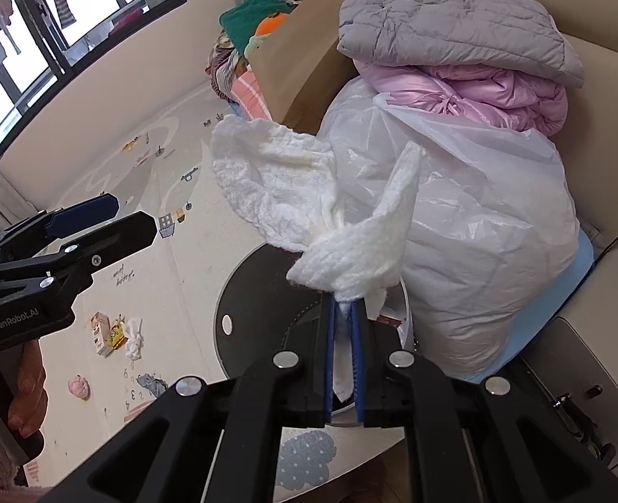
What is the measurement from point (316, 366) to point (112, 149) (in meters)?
1.86

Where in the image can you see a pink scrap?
[79,387]

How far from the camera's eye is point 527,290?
1.060ft

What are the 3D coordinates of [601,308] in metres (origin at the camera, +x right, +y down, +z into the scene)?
(0.604, 0.144, 0.428)

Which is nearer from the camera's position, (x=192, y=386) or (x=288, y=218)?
(x=192, y=386)

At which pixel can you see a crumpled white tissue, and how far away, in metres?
[291, 195], 0.134 metres

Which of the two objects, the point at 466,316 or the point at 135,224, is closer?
the point at 135,224

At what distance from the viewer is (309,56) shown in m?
0.54

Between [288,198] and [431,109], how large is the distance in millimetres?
346

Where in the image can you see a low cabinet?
(609,352)

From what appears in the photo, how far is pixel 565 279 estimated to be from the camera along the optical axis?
502mm

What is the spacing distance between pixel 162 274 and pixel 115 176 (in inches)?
30.40

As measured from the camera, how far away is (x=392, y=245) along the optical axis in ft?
0.42

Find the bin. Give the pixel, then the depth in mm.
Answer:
(250, 296), 406 mm

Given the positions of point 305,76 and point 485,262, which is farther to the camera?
point 305,76

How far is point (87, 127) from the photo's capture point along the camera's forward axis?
52.25 inches

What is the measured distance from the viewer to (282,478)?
0.47m

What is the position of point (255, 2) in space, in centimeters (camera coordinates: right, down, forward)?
(-27.3, -107.9, 102.9)

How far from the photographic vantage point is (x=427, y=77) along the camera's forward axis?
1.237ft

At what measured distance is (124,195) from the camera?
1.10 m

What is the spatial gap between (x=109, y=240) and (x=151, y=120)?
1689 millimetres
